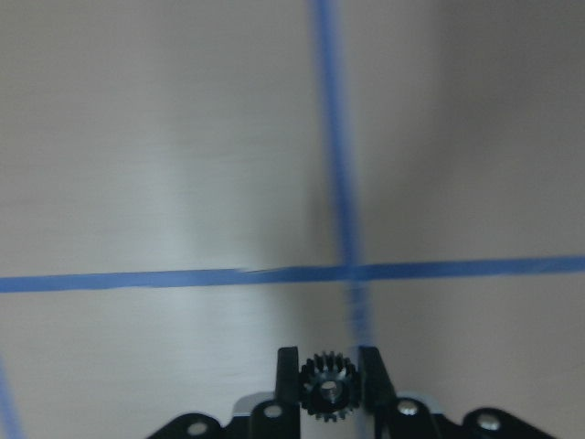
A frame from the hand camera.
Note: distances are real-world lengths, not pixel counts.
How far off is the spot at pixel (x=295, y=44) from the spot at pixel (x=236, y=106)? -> around 4.5 centimeters
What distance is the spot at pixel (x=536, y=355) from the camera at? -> around 25.1 centimeters
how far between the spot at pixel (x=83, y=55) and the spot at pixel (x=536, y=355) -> around 30.8 centimeters
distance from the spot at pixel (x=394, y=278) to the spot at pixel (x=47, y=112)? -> around 21.7 centimeters
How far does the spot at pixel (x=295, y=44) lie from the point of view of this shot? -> around 21.9 centimeters
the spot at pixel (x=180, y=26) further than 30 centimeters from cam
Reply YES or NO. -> NO
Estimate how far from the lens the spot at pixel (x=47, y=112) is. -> around 23.5 centimeters
